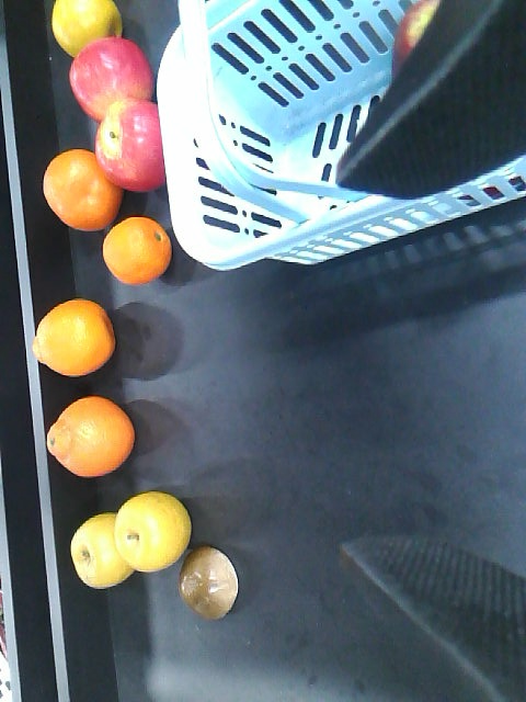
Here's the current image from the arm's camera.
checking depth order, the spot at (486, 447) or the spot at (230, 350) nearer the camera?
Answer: the spot at (486, 447)
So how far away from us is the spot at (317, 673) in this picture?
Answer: 20.0 inches
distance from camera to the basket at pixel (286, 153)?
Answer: 21.0 inches
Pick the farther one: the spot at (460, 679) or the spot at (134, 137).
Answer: the spot at (134, 137)
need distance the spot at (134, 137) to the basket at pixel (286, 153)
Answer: 6.3 inches
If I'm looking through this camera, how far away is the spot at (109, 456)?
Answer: 24.7 inches
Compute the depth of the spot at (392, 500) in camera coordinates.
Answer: 18.4 inches
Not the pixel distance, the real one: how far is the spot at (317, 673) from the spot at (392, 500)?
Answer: 7.3 inches
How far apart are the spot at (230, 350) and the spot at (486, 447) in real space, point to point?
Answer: 10.6 inches
